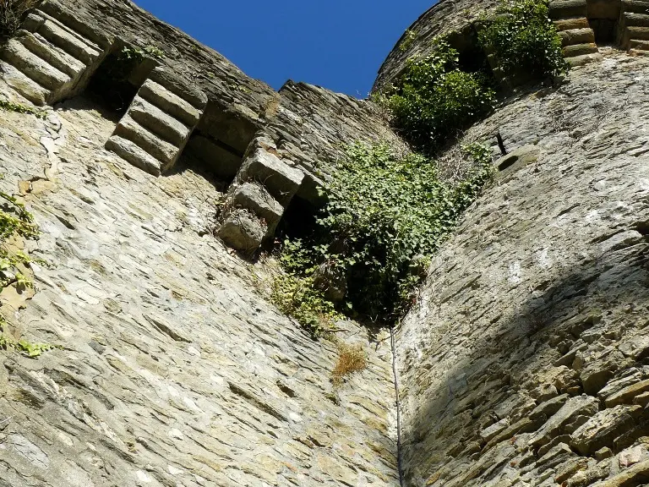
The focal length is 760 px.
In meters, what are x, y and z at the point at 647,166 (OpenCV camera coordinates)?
(2.18, -0.52, 5.11)

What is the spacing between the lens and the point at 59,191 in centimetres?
474

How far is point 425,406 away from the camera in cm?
486

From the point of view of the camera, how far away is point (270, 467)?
4.02 m

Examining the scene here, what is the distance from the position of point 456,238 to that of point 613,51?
127 inches

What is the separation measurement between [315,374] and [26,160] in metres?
2.30

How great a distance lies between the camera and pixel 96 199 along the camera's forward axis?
16.2 ft

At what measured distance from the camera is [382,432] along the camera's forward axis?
4866 mm

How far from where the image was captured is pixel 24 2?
585 centimetres

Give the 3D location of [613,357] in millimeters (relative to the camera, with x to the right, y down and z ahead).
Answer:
(1471, 578, 3849)

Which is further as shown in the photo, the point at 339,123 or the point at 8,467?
the point at 339,123

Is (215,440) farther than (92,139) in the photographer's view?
No

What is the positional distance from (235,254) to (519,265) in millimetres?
2018

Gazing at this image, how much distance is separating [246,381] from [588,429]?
1939mm

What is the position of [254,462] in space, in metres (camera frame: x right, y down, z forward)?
(-0.37, 1.15, 3.98)

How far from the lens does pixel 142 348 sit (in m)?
4.16

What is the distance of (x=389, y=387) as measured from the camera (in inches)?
209

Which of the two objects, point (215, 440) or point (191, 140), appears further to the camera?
point (191, 140)

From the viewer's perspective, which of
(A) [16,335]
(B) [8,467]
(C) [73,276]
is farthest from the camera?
(C) [73,276]

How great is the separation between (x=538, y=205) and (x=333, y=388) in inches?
79.9

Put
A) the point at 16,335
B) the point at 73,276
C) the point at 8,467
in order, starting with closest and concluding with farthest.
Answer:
the point at 8,467
the point at 16,335
the point at 73,276

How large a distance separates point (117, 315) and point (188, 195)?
5.58ft

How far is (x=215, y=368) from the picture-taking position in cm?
445
